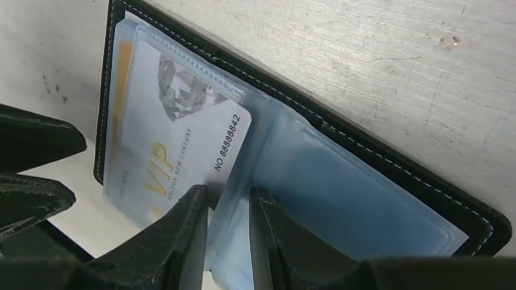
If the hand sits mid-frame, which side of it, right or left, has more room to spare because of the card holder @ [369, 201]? left
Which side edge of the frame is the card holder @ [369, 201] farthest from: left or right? left
